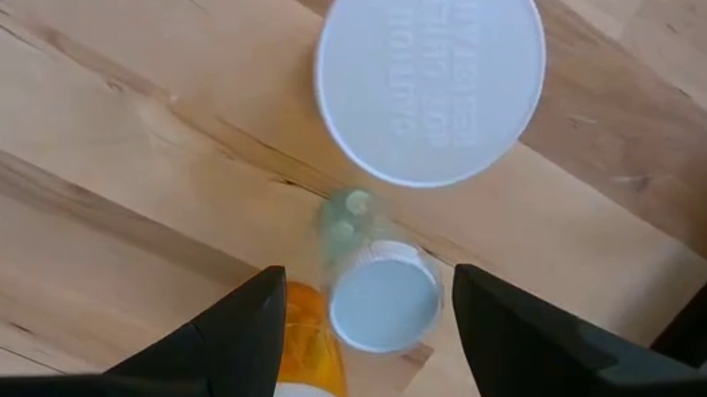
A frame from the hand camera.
Q: I'd like to know which is nearer the camera: the orange bottle at (302, 355) or the small greenish bottle at (377, 290).
A: The small greenish bottle.
Q: Order pixel (623, 6) and the big white cap at (431, 71) by distance to the camera: which is closest?
A: The big white cap at (431, 71).
Q: Need the farther of pixel (341, 139) and pixel (110, 211) from the camera.
A: Pixel (110, 211).
Q: closer one? pixel (230, 146) / pixel (414, 326)
A: Pixel (414, 326).
Q: Who's closer to the camera, pixel (445, 148) or pixel (452, 354)?
A: Pixel (445, 148).
